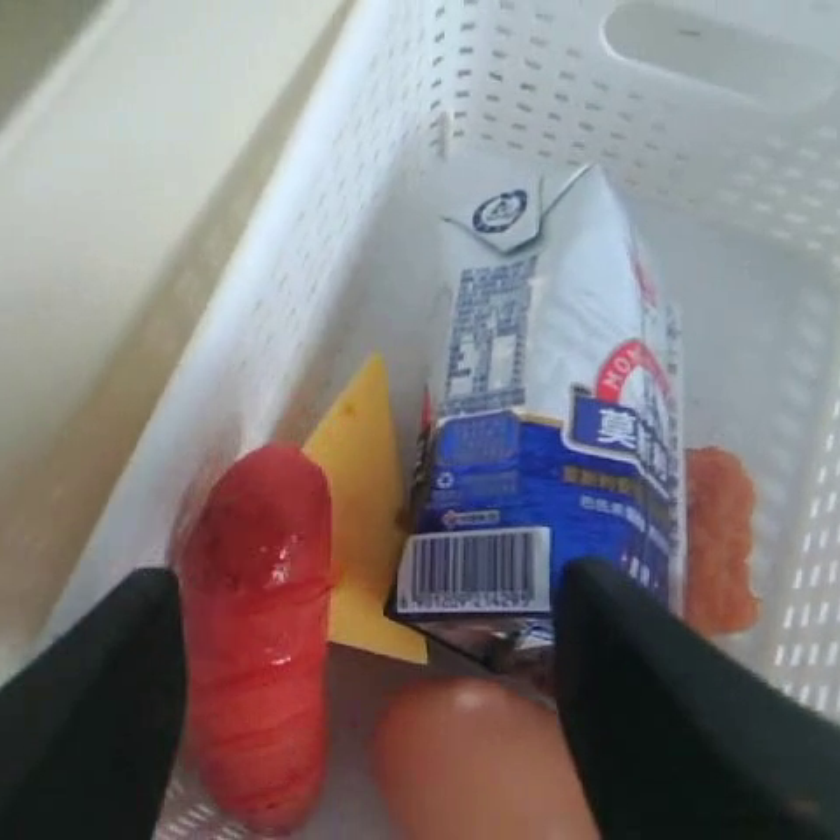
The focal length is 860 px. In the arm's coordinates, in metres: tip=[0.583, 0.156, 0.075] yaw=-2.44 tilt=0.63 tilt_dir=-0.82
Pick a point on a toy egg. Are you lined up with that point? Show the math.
Toy egg: pixel (475, 762)
Spot straight below the gripper: (367, 628)
Offset right in the image ≈ 0.021 m
Offset up in the image ≈ -0.024 m
Image right, in the arm's axes = (cos(yaw), sin(yaw)) = (cos(-2.44), sin(-2.44)) = (-0.764, -0.645)
Image up, in the arm's axes = (-sin(yaw), cos(yaw)) = (0.645, -0.764)
Move = offset right · image right + offset up · image up = 0.021 · (-0.764, -0.645) + (-0.024) · (0.645, -0.764) = (-0.032, 0.005) m
New position = tip + move = (0.583, 0.156) + (-0.032, 0.005) = (0.551, 0.161) m
Distance to move = √((-0.032)² + 0.005²) = 0.032 m
Lined up (within 0.02 m)? 0.032 ≥ 0.02, so no
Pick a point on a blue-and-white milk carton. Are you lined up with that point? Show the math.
Blue-and-white milk carton: pixel (553, 403)
Spot straight below the gripper: (367, 628)
Offset right in the image ≈ 0.035 m
Offset up in the image ≈ 0.043 m
Image right, in the arm's axes = (cos(yaw), sin(yaw)) = (cos(-2.44), sin(-2.44)) = (-0.764, -0.645)
Image up, in the arm's axes = (-sin(yaw), cos(yaw)) = (0.645, -0.764)
Move = offset right · image right + offset up · image up = 0.035 · (-0.764, -0.645) + 0.043 · (0.645, -0.764) = (0.001, -0.055) m
New position = tip + move = (0.583, 0.156) + (0.001, -0.055) = (0.584, 0.101) m
Distance to move = √(0.001² + (-0.055)²) = 0.055 m
Lined up (within 0.02 m)? 0.055 ≥ 0.02, so no
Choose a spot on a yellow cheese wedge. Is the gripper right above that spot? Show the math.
Yellow cheese wedge: pixel (370, 508)
Spot straight below the gripper: (367, 628)
Offset right in the image ≈ 0.000 m
Offset up in the image ≈ 0.026 m
Image right, in the arm's axes = (cos(yaw), sin(yaw)) = (cos(-2.44), sin(-2.44)) = (-0.764, -0.645)
Image up, in the arm's axes = (-sin(yaw), cos(yaw)) = (0.645, -0.764)
Move = offset right · image right + offset up · image up = 0.000 · (-0.764, -0.645) + 0.026 · (0.645, -0.764) = (0.017, -0.020) m
New position = tip + move = (0.583, 0.156) + (0.017, -0.020) = (0.600, 0.136) m
Distance to move = √(0.017² + (-0.020)²) = 0.026 m
Lined up (within 0.02 m)? 0.026 ≥ 0.02, so no
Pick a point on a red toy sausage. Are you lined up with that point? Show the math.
Red toy sausage: pixel (259, 632)
Spot straight below the gripper: (367, 628)
Offset right in the image ≈ -0.019 m
Offset up in the image ≈ -0.001 m
Image right, in the arm's axes = (cos(yaw), sin(yaw)) = (cos(-2.44), sin(-2.44)) = (-0.764, -0.645)
Image up, in the arm's axes = (-sin(yaw), cos(yaw)) = (0.645, -0.764)
Move = offset right · image right + offset up · image up = -0.019 · (-0.764, -0.645) + (-0.001) · (0.645, -0.764) = (0.014, 0.013) m
New position = tip + move = (0.583, 0.156) + (0.014, 0.013) = (0.597, 0.169) m
Distance to move = √(0.014² + 0.013²) = 0.019 m
Lined up (within 0.02 m)? 0.019 < 0.02, so yes
